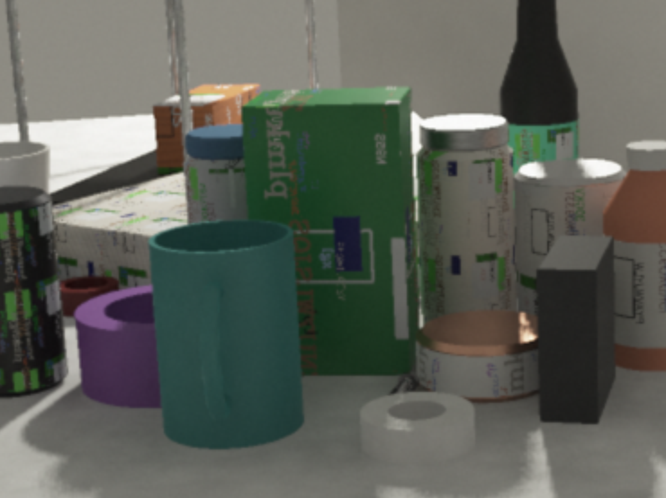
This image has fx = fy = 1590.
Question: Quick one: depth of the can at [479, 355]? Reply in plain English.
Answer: It's 920 mm away.

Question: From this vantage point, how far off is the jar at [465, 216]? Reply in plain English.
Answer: Around 1014 mm.

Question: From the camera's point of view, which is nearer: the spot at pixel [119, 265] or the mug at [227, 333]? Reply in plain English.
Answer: The mug at [227, 333] sits closer.

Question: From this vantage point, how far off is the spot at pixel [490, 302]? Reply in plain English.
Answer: Approximately 1029 mm.

